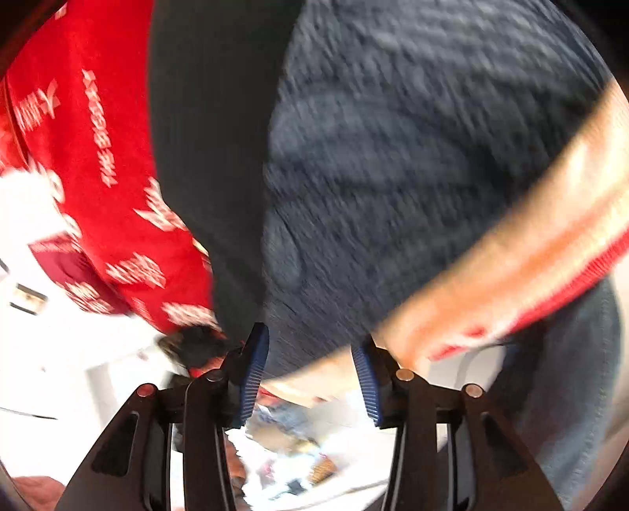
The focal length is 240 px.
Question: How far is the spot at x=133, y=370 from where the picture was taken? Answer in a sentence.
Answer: The spot at x=133, y=370 sits about 237.5 centimeters away.

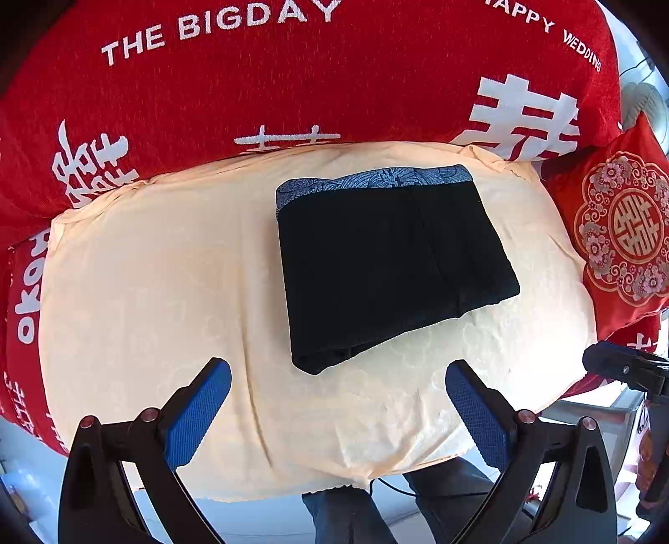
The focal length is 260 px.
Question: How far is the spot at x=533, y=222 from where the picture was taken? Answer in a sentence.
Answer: The spot at x=533, y=222 sits about 38.2 centimeters away.

